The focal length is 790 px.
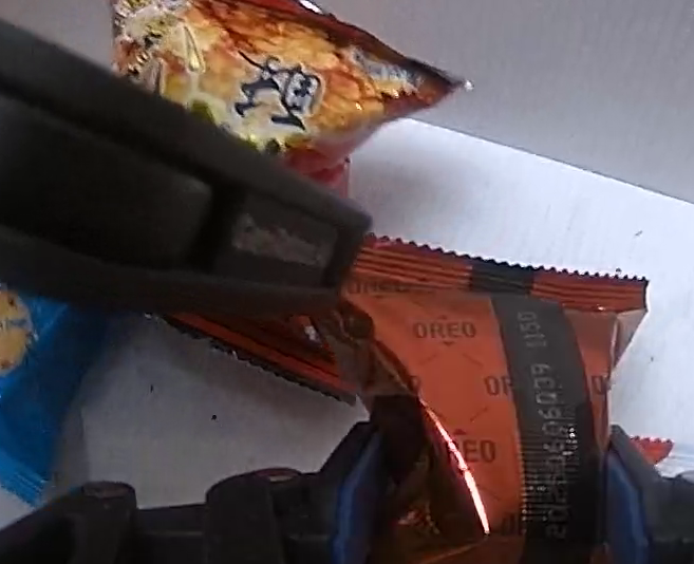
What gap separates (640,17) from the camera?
0.193 meters

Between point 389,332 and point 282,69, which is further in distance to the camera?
point 282,69

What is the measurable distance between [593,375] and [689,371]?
107 mm

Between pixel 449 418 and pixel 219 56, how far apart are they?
3.90 inches

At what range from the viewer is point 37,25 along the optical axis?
0.785 feet

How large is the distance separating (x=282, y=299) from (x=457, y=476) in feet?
0.125

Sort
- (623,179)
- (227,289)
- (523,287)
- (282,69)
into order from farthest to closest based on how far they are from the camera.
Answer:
(623,179)
(282,69)
(523,287)
(227,289)

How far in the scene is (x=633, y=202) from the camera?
245mm

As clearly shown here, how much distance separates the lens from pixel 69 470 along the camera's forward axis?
0.706 feet

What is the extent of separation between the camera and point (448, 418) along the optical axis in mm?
121

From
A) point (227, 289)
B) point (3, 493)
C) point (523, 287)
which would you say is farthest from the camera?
point (3, 493)

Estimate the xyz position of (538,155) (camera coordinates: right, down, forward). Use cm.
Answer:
(6.3, -4.2, 25.4)

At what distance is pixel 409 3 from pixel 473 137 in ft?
0.185

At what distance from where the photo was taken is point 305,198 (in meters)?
0.115

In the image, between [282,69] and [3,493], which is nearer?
[282,69]

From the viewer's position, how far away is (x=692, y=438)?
0.207 meters

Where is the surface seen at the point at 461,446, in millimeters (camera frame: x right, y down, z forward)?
(17, 25, 119)

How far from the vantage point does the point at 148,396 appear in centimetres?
22.5

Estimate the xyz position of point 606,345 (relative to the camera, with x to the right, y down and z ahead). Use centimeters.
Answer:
(4.6, 1.2, 13.6)

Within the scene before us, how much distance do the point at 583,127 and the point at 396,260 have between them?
0.121 meters

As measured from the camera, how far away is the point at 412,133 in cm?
26.4

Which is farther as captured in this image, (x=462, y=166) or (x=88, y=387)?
(x=462, y=166)

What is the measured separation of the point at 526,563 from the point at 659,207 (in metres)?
0.165
